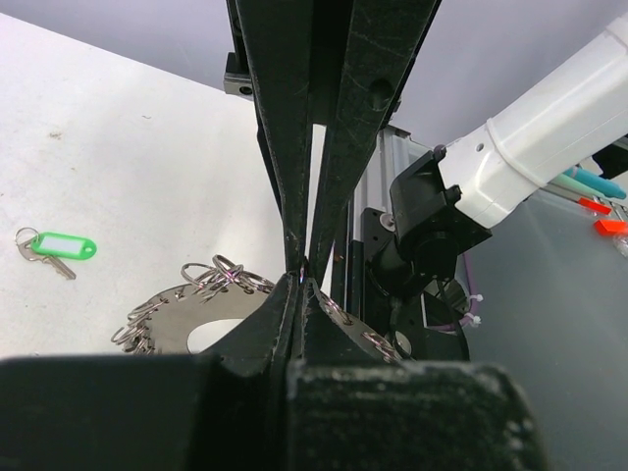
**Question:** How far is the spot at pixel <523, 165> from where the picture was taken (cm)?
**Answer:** 27.3 cm

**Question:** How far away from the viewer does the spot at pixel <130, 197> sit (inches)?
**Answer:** 15.1 in

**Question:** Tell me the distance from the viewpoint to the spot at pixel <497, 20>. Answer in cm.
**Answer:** 49.1 cm

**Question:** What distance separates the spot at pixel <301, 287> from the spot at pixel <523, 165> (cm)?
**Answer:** 22.1 cm

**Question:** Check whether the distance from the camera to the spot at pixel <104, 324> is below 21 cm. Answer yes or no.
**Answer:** no

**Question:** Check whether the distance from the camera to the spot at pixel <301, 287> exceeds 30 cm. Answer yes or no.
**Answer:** no

